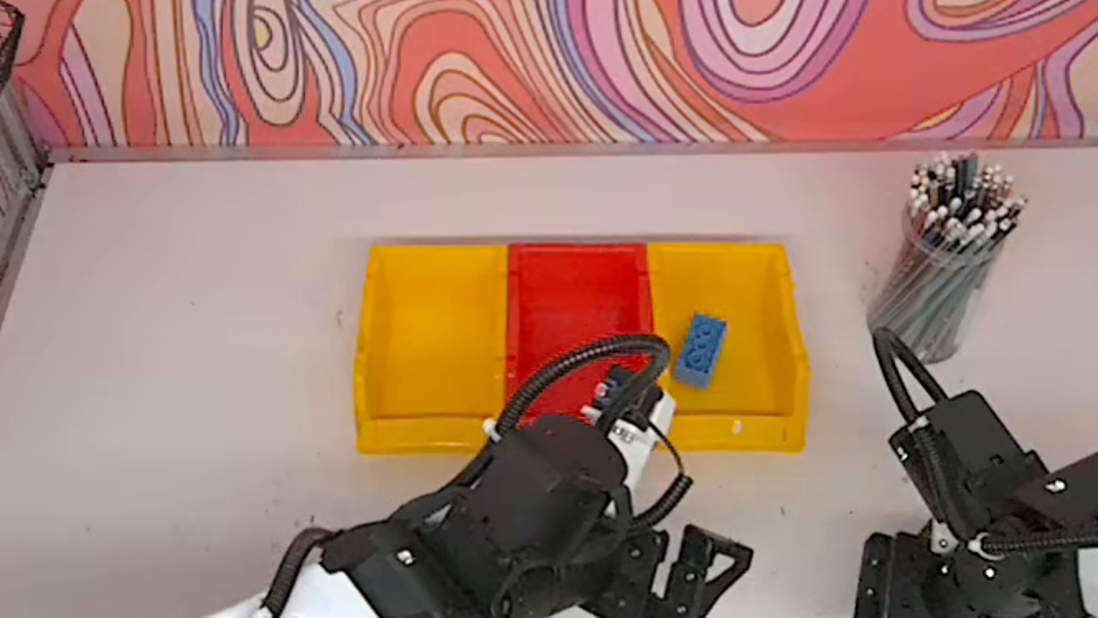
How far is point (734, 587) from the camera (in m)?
0.765
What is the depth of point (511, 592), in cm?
63.2
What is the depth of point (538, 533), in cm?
62.0
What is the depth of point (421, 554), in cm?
60.3
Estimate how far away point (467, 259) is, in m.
1.049
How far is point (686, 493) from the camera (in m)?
0.679
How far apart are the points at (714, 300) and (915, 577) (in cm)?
36.6
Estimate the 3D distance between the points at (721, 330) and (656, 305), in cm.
8.1
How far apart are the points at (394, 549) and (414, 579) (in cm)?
1.9
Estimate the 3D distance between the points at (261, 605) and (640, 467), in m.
0.260
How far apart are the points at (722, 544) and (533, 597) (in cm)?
17.1
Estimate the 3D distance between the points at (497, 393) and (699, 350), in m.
0.195
